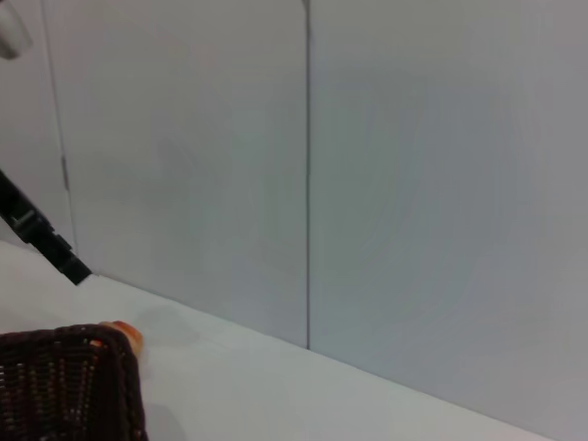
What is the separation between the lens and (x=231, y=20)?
1.999 ft

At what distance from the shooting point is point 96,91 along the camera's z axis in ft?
2.50

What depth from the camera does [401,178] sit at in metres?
0.55

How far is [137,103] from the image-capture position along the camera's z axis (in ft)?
2.38

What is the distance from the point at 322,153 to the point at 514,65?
0.20 metres

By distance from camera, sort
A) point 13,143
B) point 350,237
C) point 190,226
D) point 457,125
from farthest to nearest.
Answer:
point 13,143 → point 190,226 → point 350,237 → point 457,125

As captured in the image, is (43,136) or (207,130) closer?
(207,130)

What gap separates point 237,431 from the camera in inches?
21.42

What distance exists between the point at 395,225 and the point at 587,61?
21.0 cm

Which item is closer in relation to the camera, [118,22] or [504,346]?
[504,346]

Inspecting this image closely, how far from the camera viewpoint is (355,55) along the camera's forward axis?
0.54 meters

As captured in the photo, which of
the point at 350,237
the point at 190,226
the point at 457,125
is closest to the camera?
the point at 457,125

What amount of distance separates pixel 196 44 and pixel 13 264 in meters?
0.47

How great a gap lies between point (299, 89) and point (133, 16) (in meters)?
0.23

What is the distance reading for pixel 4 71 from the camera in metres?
0.86

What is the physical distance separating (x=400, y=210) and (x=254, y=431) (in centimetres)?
23.9

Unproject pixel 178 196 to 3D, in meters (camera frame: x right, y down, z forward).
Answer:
(-0.140, -0.029, 0.734)

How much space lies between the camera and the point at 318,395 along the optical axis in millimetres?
595

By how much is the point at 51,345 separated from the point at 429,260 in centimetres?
33.8

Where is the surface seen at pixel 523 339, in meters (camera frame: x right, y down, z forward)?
(0.199, 0.103, 0.529)

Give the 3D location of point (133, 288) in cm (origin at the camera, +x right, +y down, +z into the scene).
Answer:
(-21.7, 9.2, 82.6)

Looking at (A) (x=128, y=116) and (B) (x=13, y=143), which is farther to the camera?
(B) (x=13, y=143)

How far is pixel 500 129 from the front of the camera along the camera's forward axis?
489mm
